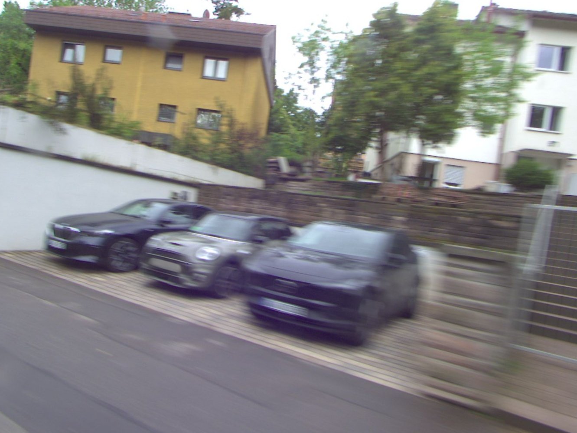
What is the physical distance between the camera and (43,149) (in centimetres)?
934

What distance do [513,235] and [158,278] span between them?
7218mm

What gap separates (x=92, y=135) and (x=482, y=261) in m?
9.56

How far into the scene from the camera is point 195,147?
13957 millimetres

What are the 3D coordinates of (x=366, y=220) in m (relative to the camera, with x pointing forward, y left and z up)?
(10.90, -1.91, -0.09)

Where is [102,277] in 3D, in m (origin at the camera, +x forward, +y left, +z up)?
(7.60, 3.44, -1.08)

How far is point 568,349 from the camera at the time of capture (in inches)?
246

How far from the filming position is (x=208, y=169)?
14.5 metres

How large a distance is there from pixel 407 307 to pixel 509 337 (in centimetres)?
259

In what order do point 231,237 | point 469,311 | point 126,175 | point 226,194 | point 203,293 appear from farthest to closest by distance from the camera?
point 226,194
point 126,175
point 231,237
point 203,293
point 469,311

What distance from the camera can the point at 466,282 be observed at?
4.06m

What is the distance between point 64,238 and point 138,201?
12.8ft

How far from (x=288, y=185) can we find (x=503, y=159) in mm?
12331

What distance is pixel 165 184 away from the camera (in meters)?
12.5

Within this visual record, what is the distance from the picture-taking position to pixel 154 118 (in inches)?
868

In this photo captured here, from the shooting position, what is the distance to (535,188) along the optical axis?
13253 mm

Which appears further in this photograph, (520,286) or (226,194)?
(226,194)

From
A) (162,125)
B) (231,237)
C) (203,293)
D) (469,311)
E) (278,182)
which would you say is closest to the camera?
(469,311)

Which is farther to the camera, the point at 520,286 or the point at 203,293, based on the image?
the point at 203,293

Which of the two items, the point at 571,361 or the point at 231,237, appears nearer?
the point at 571,361

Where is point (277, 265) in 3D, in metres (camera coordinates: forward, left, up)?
(5.72, 0.16, -0.63)

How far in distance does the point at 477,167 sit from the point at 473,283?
2063 cm

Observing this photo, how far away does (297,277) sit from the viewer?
542 cm
